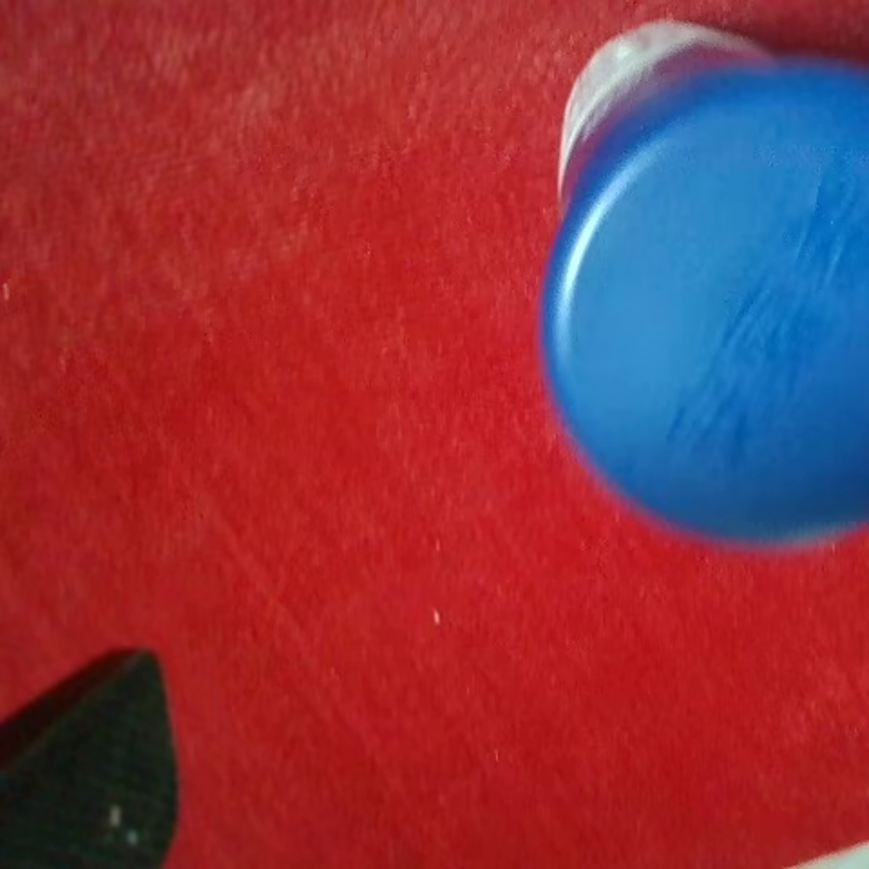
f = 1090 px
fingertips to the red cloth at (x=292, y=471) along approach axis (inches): 7
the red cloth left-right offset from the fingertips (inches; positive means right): -3
